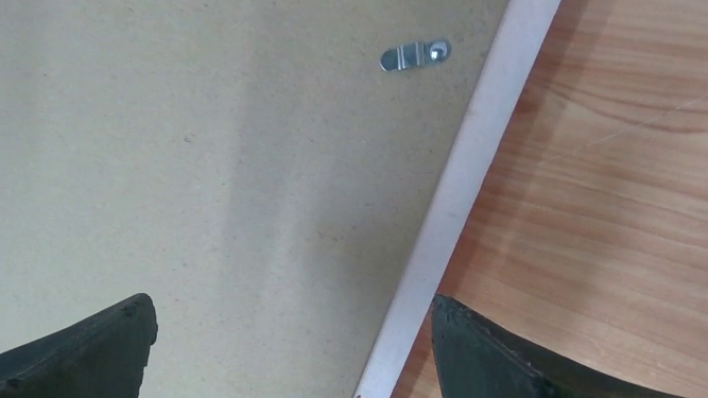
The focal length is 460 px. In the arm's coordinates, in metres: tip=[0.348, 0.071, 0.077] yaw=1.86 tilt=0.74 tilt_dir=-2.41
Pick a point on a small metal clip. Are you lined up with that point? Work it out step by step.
Small metal clip: at (417, 53)
Going straight down, the gripper lands at: (342, 265)
Error right in the image: about 0.030 m
Error up in the image: about 0.085 m
Image right, in the arm's axes = (cos(yaw), sin(yaw)) = (cos(1.86), sin(1.86)) = (-0.285, 0.958)
Image up, in the arm's axes = (-sin(yaw), cos(yaw)) = (-0.958, -0.285)
Move = error right * image right + error up * image up = 0.030 * (-0.285, 0.958) + 0.085 * (-0.958, -0.285) = (-0.090, 0.005) m
Goal = tip + move = (0.348, 0.071) + (-0.090, 0.005) = (0.258, 0.076) m
Distance to move = sqrt((-0.090)^2 + 0.005^2) = 0.090 m
Lined up (within 0.02 m)? 0.090 >= 0.02, so no
